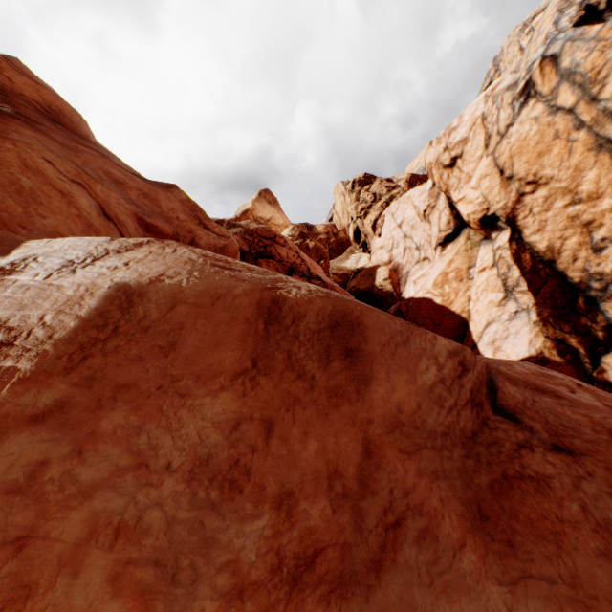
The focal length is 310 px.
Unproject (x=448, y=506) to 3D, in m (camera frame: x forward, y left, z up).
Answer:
(2.03, -0.95, -1.33)

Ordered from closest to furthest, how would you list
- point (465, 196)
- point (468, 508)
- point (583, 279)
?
point (468, 508)
point (583, 279)
point (465, 196)

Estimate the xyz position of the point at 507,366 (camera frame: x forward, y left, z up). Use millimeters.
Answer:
(5582, -3672, -1108)

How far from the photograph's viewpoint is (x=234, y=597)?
1413 millimetres

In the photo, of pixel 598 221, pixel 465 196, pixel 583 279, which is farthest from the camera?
pixel 465 196

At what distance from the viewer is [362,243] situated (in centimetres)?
5059

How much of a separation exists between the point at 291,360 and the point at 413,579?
1.46m

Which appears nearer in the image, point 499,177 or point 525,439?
point 525,439

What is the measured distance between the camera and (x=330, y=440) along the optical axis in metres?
1.98

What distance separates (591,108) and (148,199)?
1808cm

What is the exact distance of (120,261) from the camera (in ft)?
7.52

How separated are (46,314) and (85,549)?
127 centimetres

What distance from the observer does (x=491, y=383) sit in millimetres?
3070

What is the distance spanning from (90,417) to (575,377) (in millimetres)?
17865

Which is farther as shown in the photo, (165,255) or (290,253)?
(290,253)

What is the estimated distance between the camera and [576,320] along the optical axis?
15164 mm

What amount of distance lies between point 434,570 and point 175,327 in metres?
2.15

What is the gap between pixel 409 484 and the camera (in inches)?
79.0

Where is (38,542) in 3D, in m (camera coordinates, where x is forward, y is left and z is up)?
(1.23, 1.07, -0.95)

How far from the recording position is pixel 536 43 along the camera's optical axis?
604 inches

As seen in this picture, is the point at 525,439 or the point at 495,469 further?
the point at 525,439

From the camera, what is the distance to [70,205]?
503cm

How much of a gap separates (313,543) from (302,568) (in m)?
0.12
